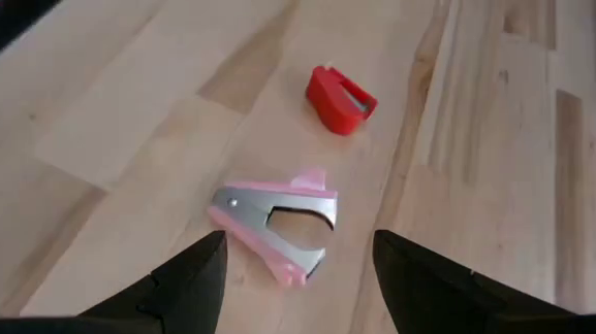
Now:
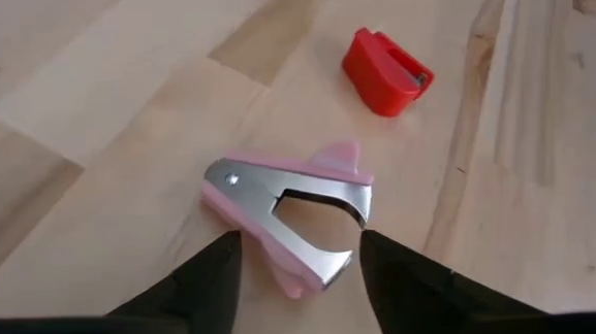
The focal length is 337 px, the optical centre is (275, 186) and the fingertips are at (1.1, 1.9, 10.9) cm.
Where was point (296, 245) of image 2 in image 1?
[285, 248]
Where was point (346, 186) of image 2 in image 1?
[318, 200]
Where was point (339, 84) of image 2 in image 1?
[303, 108]
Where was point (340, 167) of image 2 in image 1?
[312, 186]
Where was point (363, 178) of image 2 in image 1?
[329, 194]
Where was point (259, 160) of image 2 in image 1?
[251, 185]
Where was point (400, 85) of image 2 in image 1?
[349, 111]
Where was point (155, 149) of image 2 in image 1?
[160, 172]
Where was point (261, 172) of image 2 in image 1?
[254, 195]
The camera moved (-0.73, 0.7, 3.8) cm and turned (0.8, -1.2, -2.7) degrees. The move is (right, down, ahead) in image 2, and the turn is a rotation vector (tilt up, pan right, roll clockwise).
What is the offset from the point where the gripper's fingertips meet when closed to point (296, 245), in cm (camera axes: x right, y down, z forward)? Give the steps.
Same point in image 1: (285, 248)
Lens distortion: small
With the camera's turn undone = (285, 248) rotated by (-0.8, 1.2, 2.7) degrees = (289, 253)
Parallax in y = 253 - 245 = 8 px, too small to triangulate
Depth ≈ 10.3 cm
Right of the camera = (x - centre x) × depth / focal length = (296 - 275) × 10.3 / 337 = 0.6 cm
Down from the camera = (y - centre y) × depth / focal length = (245 - 186) × 10.3 / 337 = 1.8 cm
From the fingertips = (right, down, depth) - fingertips = (0.6, 1.8, 10.3) - (1.1, 1.9, 10.9) = (-0.5, -0.1, -0.6) cm
Between the fingers? yes
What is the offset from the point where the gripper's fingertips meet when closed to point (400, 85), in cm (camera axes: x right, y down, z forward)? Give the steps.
Same point in image 1: (349, 111)
Lens distortion: small
With the camera's turn undone = (349, 111) rotated by (-0.8, 1.2, 2.7) degrees = (360, 119)
Parallax in x = 360 - 400 = -40 px
Pixels from centre = 360 - 275 = 85 px
Depth = (focal length × move right - pixels from centre × move ahead) / parallax = (337 × (-0.73) - 85 × 3.8) / (-40) = (-246.01 - 323) / (-40) = -569.01 / (-40) = 14.2 cm
Right of the camera = (x - centre x) × depth / focal length = (400 - 275) × 14.2 / 337 = 5.3 cm
Down from the camera = (y - centre y) × depth / focal length = (85 - 186) × 14.2 / 337 = -4.3 cm
From the fingertips = (right, down, depth) - fingertips = (5.3, -4.3, 14.2) - (1.1, 1.9, 10.9) = (4.2, -6.2, 3.3) cm
Between the fingers? no
